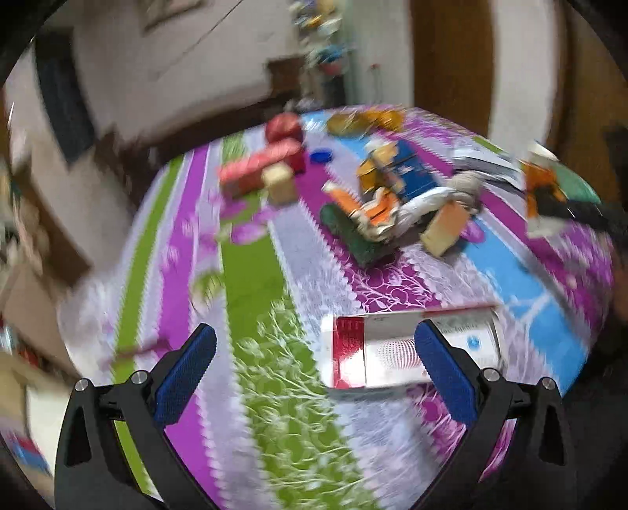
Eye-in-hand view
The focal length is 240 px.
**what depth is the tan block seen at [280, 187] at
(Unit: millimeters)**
about 290 mm

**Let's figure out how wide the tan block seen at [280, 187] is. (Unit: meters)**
about 0.038 m

